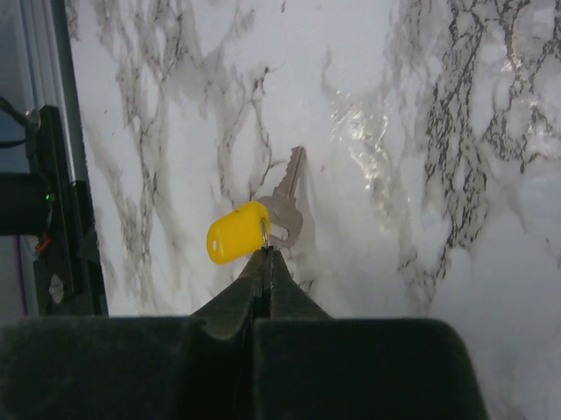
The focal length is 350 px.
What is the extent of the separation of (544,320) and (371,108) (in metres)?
0.107

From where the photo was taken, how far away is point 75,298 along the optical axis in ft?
1.117

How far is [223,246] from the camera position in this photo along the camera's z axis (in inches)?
6.33

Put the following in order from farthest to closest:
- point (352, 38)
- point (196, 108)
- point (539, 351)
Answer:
point (196, 108)
point (352, 38)
point (539, 351)

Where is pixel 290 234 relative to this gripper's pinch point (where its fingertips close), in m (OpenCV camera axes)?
(0.010, -0.008, 0.031)

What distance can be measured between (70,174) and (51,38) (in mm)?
143

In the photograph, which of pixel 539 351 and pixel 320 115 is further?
pixel 320 115

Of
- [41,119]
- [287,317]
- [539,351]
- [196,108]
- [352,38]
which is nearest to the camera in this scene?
[287,317]

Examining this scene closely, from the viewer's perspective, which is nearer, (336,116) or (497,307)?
(497,307)

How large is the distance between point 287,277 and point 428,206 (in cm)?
7.2

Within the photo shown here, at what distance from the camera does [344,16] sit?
0.162 metres

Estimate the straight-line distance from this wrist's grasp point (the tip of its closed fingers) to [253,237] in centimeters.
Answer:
1.1

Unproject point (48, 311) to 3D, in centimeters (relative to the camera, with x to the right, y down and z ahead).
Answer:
(-25.7, 11.0, 37.3)

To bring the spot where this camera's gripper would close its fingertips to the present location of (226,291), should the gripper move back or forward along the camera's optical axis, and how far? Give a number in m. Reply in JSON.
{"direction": "back", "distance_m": 0.052}

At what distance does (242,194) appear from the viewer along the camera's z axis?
20.5 centimetres

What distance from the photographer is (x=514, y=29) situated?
0.123m

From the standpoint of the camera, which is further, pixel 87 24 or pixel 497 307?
pixel 87 24

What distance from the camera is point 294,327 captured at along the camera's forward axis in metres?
0.034

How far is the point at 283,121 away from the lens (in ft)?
0.608

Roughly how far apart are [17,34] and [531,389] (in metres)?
0.567

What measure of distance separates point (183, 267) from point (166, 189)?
0.057 meters

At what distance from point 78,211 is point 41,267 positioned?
0.329 ft

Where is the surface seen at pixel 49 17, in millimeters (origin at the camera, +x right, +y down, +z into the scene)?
(-238, -199, 347)

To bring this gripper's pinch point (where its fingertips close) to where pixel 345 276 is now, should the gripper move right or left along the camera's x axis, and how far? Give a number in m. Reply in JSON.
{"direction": "right", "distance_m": 0.037}

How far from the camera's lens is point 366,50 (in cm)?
15.7

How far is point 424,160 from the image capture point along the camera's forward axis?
14.3 centimetres

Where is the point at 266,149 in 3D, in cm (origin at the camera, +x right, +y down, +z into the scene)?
(-0.9, -3.5, 19.3)
